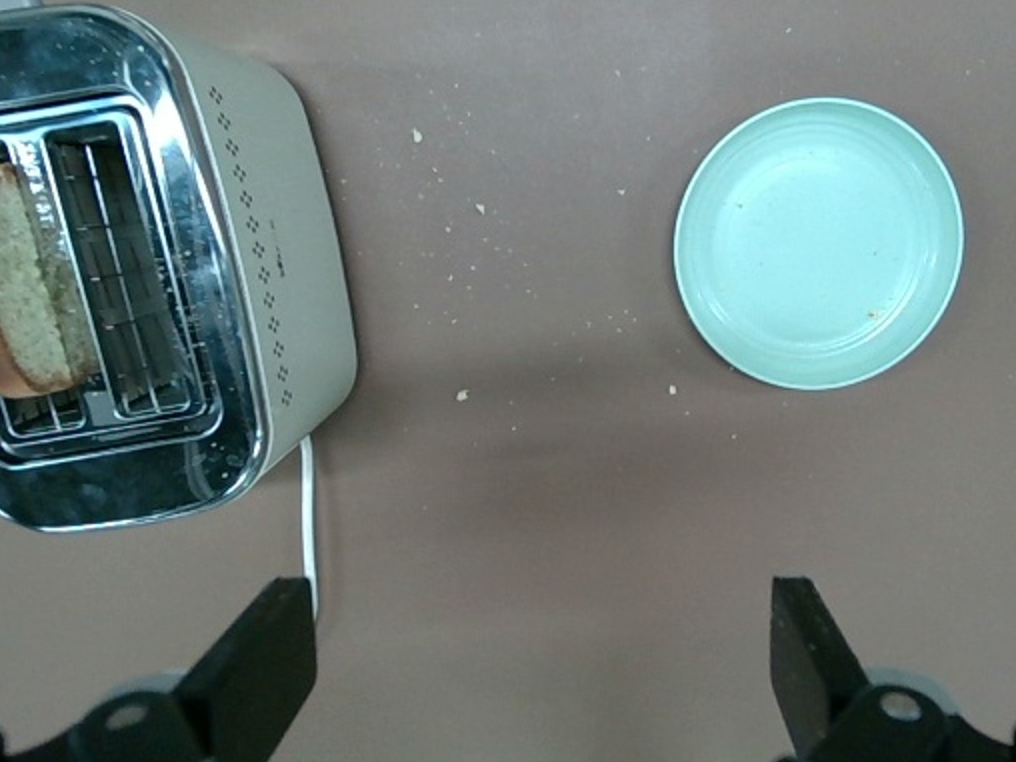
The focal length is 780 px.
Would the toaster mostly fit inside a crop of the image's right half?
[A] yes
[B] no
B

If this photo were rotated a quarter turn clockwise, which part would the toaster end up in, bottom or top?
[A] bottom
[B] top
B

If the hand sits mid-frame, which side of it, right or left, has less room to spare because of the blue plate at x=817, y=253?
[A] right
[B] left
A

